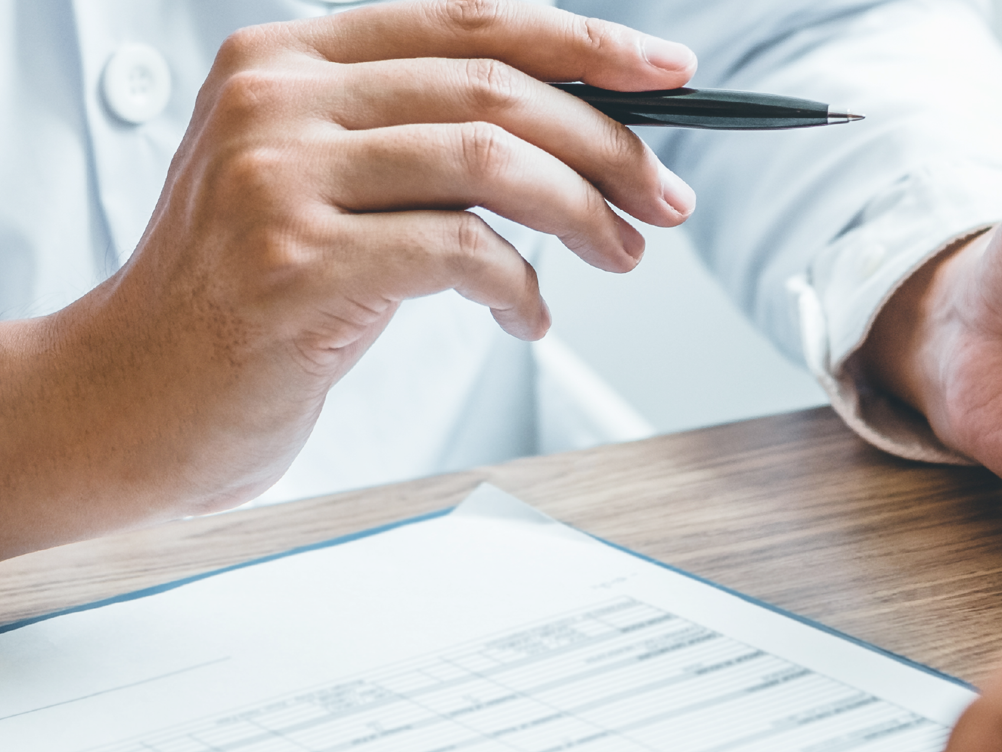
1. Is the black ballpoint pen seen at (708, 108) more than 2 cm wide, edge to edge? Return a boolean.
False
2. I'd like the distance from the camera to the black ballpoint pen seen at (708, 108). Answer in a sentence.
That's 61.7 cm.
